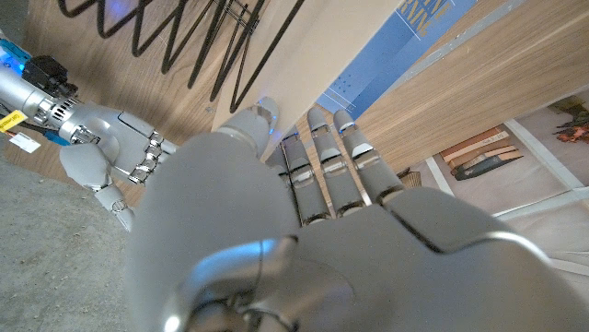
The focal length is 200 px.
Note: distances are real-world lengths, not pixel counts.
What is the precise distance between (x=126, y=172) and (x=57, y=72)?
143mm

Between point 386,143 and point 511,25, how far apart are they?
0.26m

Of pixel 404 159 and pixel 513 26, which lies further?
pixel 404 159

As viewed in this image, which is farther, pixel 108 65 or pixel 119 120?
pixel 108 65

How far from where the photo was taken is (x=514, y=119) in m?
0.46

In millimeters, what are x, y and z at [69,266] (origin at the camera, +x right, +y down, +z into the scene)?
(-562, 221, 522)

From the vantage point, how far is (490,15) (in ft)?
1.05

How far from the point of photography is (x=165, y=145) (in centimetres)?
33.0

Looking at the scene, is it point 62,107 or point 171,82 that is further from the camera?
point 171,82

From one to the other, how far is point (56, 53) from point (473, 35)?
69.1cm

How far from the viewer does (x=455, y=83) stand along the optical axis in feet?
1.31

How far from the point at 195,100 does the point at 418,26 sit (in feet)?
1.31

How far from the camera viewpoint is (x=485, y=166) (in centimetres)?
46.0

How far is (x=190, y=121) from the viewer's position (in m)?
0.44

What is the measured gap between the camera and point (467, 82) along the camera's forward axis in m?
0.40

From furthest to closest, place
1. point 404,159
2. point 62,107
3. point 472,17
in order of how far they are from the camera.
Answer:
1. point 404,159
2. point 472,17
3. point 62,107

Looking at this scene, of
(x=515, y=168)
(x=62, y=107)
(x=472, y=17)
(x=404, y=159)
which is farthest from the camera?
(x=404, y=159)

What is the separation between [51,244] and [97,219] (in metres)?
0.10

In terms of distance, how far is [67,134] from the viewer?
276 mm

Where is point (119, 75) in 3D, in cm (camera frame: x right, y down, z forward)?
(-30.6, -15.8, 36.7)

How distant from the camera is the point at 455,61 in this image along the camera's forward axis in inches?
14.56

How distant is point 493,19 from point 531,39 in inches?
3.58

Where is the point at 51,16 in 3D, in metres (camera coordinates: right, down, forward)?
(-0.351, -0.209, 0.302)
